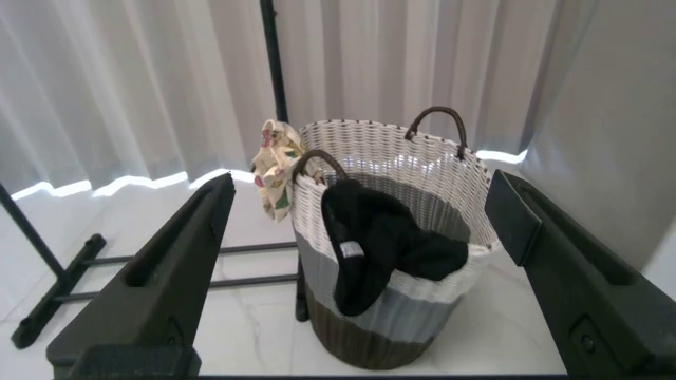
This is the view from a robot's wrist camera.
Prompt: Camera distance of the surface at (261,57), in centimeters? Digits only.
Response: 128.0

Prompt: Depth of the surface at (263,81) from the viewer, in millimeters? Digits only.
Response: 1333

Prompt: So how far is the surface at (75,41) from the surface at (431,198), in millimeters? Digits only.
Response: 1388

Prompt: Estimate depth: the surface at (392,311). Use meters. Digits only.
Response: 0.616

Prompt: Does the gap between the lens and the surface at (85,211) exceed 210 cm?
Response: no

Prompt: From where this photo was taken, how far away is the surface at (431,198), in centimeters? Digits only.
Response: 81.1

